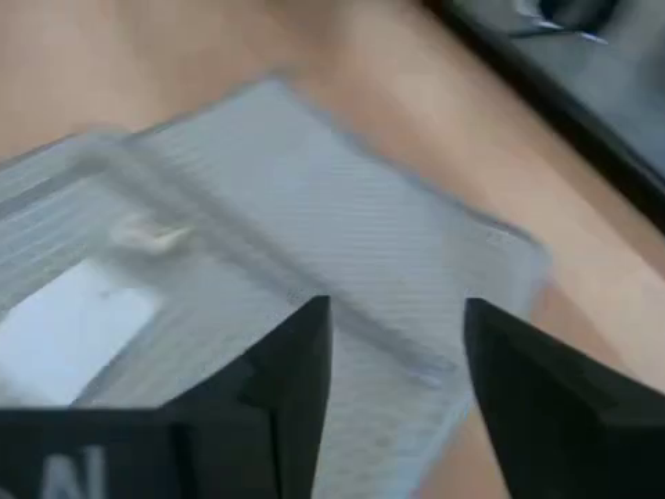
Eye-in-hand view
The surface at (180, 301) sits 18 centimeters from the camera.
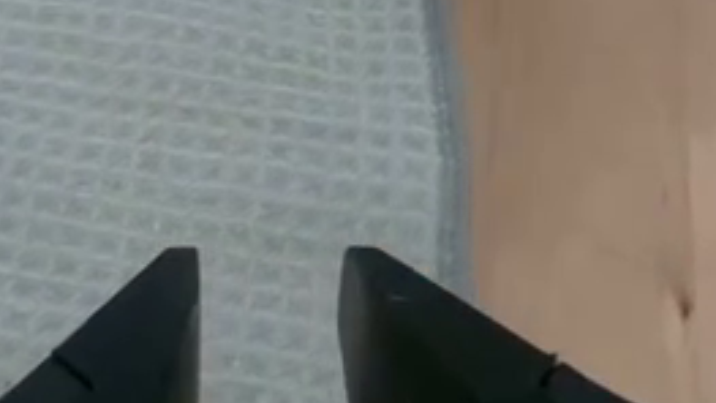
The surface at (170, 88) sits 21 centimeters from the camera.
